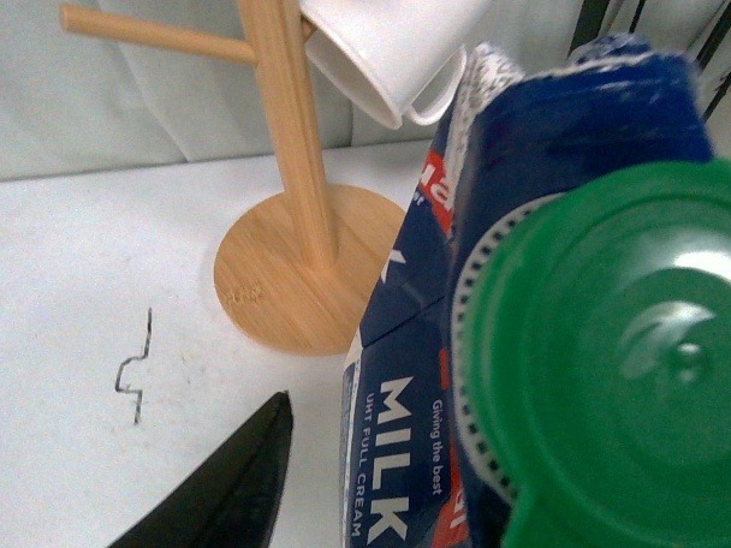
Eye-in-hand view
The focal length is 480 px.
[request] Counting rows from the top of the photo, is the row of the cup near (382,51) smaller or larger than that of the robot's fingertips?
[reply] Smaller
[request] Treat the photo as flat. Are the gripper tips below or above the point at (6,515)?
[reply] Above
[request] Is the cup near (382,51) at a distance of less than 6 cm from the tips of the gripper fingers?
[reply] No
